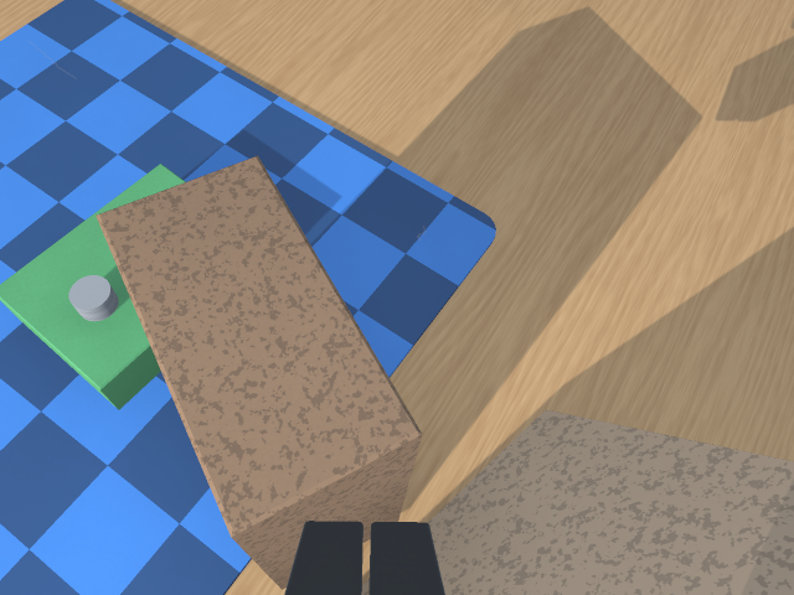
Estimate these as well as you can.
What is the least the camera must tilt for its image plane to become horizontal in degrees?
Approx. 30°
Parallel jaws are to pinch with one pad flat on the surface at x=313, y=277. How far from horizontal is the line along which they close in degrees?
Approx. 90°
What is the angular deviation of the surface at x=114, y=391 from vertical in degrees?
Approx. 0°
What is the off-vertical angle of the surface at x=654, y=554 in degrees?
Approx. 35°
